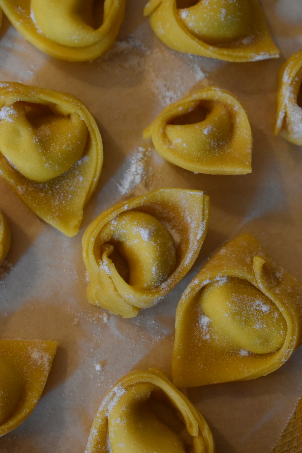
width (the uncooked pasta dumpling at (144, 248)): 3 centimeters
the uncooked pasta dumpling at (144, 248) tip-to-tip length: 4 centimeters
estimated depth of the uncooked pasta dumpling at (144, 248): 17 centimeters
